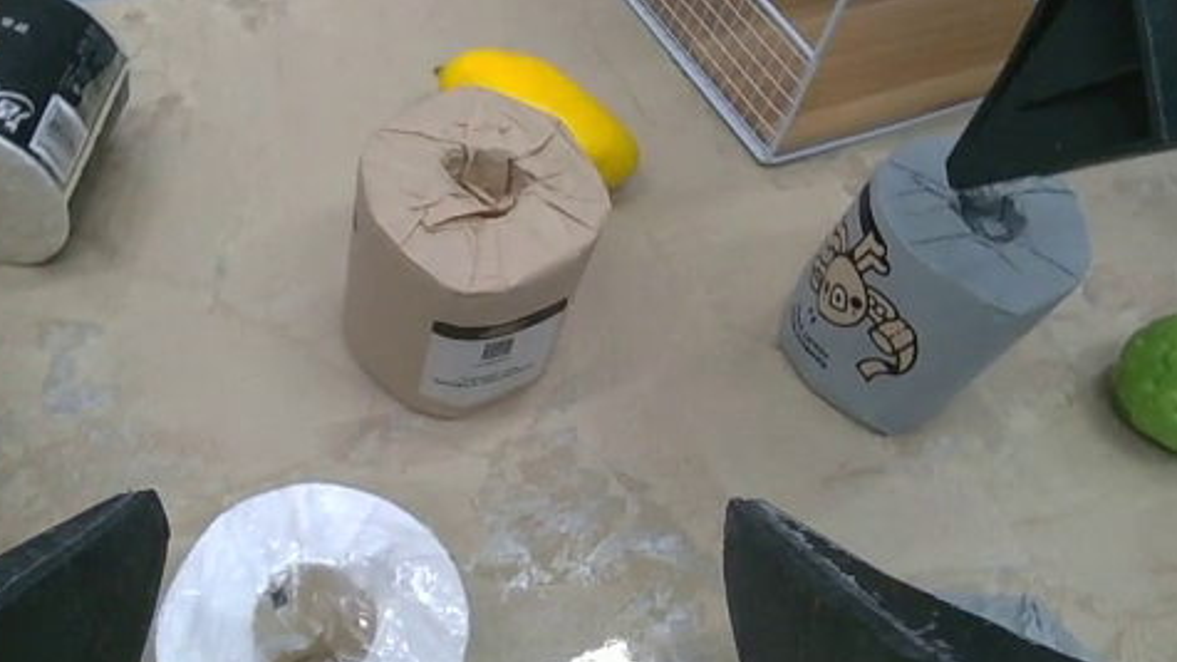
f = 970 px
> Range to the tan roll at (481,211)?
It's about 39.2 cm away.
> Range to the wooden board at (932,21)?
It's about 68.0 cm away.
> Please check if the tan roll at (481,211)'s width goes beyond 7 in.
no
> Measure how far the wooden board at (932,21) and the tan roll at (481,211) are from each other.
That's roughly 46.4 cm.
